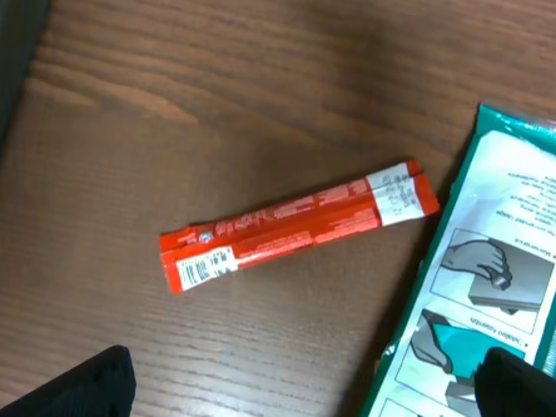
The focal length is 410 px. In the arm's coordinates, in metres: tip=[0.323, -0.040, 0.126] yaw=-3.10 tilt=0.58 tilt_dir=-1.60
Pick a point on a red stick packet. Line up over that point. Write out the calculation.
Red stick packet: at (298, 224)
Spot straight below the gripper: (287, 313)
Error right in the picture ≈ 0.005 m
Error up in the picture ≈ 0.050 m
Picture right, in the arm's axes = (cos(yaw), sin(yaw)) = (cos(-3.10), sin(-3.10)) = (-0.999, -0.042)
Picture up, in the arm's axes = (-sin(yaw), cos(yaw)) = (0.042, -0.999)
Move = error right × picture right + error up × picture up = 0.005 × (-0.999, -0.042) + 0.050 × (0.042, -0.999) = (-0.003, -0.050) m
Target = tip + move = (0.323, -0.040) + (-0.003, -0.050) = (0.320, -0.090) m
Distance to move = √((-0.003)² + (-0.050)²) = 0.050 m
Lined up already (within 0.02 m)? 0.050 ≥ 0.02, so no
